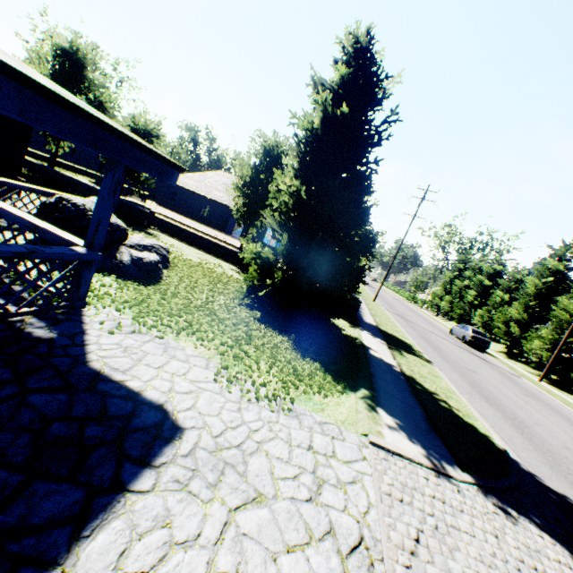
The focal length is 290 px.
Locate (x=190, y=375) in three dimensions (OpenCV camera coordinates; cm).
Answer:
(-151, 139, 448)

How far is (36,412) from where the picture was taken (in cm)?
285

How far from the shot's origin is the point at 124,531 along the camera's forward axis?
2.21m

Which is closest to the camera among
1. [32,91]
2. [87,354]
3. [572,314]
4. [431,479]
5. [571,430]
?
[32,91]

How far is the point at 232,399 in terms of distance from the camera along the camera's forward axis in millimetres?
4324

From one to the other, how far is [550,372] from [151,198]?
52.3m

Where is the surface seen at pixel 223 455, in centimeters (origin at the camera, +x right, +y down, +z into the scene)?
(-72, 193, 327)

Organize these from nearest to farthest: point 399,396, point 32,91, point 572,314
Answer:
point 32,91 < point 399,396 < point 572,314

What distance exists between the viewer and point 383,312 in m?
23.3

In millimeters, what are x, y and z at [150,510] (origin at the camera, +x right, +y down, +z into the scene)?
(-1146, 1894, 2420)

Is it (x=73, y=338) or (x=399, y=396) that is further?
(x=399, y=396)

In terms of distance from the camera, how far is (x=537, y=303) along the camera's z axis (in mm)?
27594

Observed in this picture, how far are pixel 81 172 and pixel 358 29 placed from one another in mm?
35235

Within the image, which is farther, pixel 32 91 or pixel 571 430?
pixel 571 430

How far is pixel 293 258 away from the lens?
938 centimetres

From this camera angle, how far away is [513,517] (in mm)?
4242

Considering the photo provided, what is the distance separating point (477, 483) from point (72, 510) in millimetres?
5562

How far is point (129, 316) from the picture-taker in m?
5.52

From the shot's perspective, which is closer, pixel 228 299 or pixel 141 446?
pixel 141 446

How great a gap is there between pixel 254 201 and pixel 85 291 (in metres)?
12.2

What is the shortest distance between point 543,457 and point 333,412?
634 centimetres

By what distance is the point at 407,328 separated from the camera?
20.7 m

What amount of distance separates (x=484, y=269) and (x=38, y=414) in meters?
46.1
